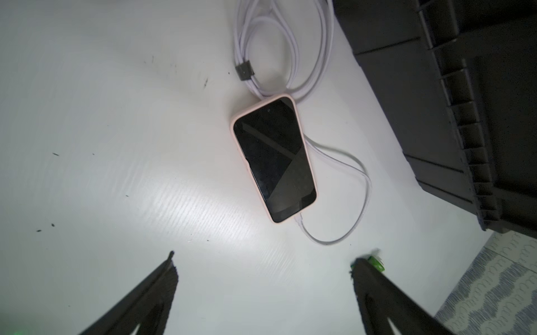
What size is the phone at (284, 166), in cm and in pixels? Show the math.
Real span ≈ 14.0 cm
Edge pixels: (257, 103), (302, 209)
Span in the image = √((302 - 257)² + (209 - 103)²) = 115 px
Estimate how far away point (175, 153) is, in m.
0.19
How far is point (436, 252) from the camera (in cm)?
44.1
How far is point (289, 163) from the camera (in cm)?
22.6
